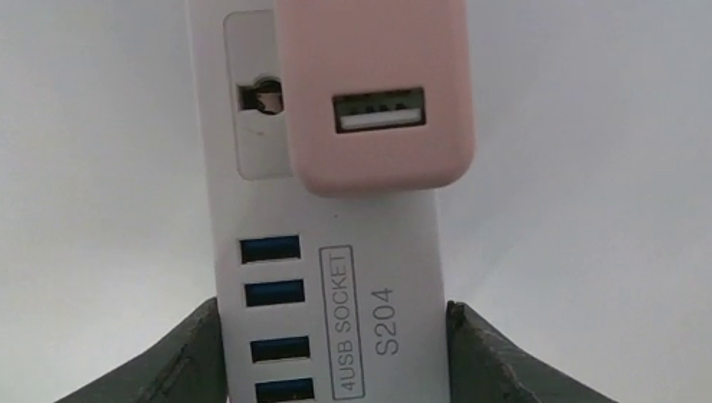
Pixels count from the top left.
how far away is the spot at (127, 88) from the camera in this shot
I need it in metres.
Approx. 0.161 metres.
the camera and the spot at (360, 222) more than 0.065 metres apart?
Yes.
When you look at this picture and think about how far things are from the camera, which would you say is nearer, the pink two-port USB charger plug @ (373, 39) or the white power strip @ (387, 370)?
The pink two-port USB charger plug.
